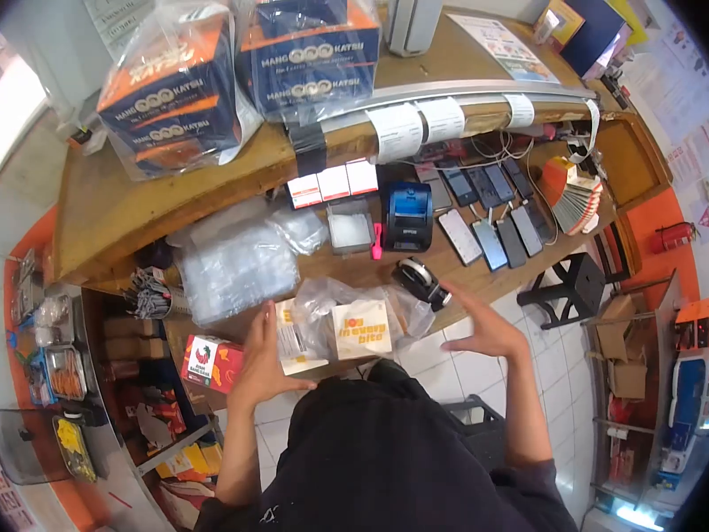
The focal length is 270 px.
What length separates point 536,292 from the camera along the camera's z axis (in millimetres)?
1394

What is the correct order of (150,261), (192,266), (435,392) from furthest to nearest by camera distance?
(435,392)
(192,266)
(150,261)

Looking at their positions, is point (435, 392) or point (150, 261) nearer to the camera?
point (150, 261)

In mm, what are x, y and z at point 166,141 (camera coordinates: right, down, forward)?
(-258, -174, 280)

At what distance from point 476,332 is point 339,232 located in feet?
1.467

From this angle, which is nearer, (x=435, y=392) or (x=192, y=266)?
(x=192, y=266)

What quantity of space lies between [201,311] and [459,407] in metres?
1.266

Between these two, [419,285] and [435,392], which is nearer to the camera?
[419,285]

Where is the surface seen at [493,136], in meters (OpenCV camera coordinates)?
(0.521, -0.475, 0.826)

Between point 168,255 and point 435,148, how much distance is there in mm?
883

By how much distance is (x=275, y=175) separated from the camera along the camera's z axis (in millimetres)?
368

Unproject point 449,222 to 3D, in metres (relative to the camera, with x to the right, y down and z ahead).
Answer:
(0.280, -0.127, 0.760)

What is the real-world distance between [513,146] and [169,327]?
139.8 centimetres

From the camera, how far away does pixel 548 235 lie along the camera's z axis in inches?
30.81

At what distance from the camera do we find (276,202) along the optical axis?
0.718 m

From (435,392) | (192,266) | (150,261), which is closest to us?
(150,261)

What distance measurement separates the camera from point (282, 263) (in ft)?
2.352

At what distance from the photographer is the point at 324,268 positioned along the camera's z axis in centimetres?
72.8

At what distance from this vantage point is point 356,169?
2.231 feet

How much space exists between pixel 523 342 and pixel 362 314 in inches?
12.14

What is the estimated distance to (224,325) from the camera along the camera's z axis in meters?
0.675

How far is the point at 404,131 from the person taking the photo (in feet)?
1.237

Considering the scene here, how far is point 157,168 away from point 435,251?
2.231 feet
